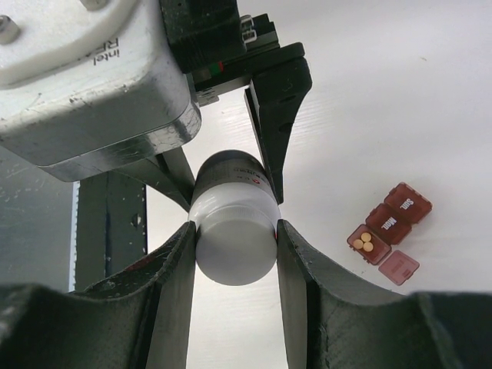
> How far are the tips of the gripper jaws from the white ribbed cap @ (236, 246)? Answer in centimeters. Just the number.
1.3
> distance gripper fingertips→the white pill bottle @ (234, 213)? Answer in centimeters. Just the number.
1.5
